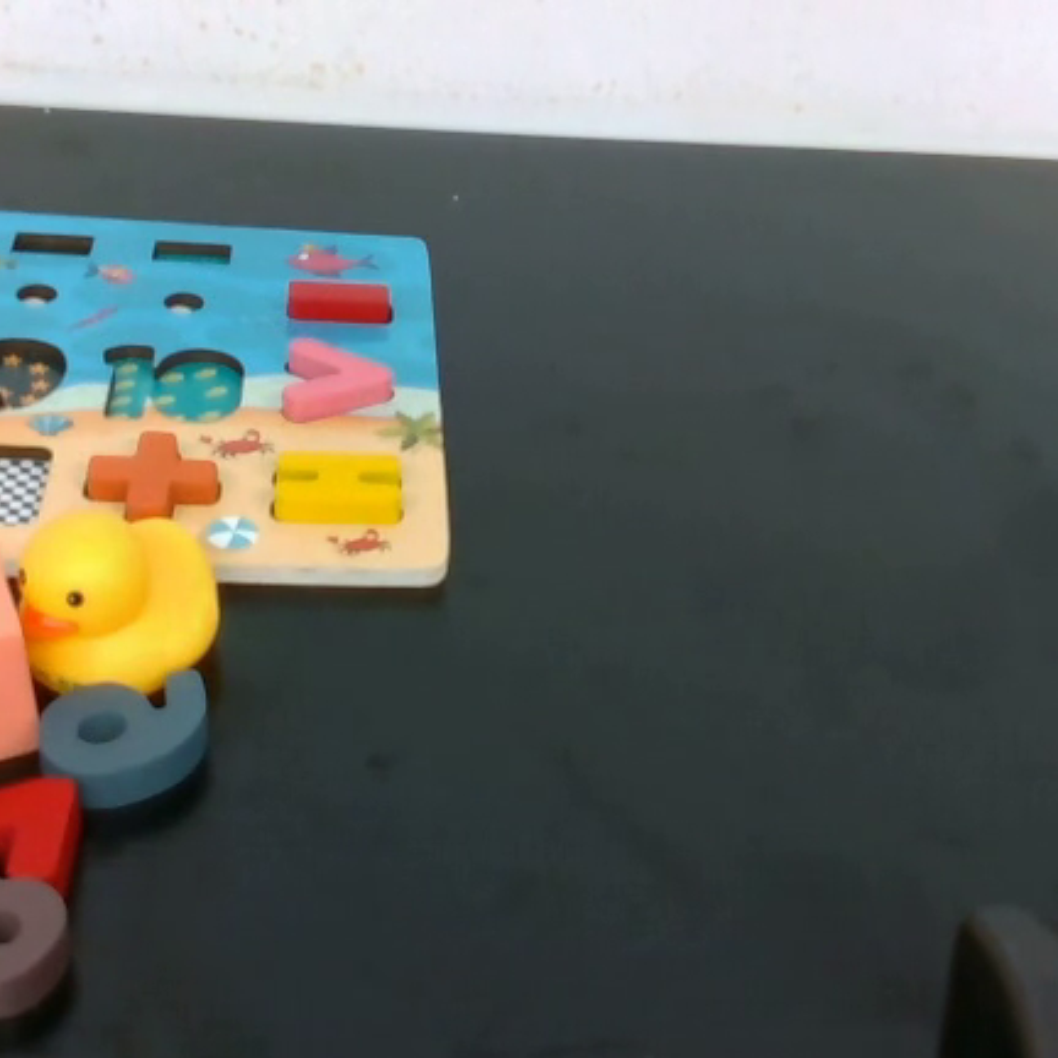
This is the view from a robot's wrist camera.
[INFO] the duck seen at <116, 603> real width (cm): 4
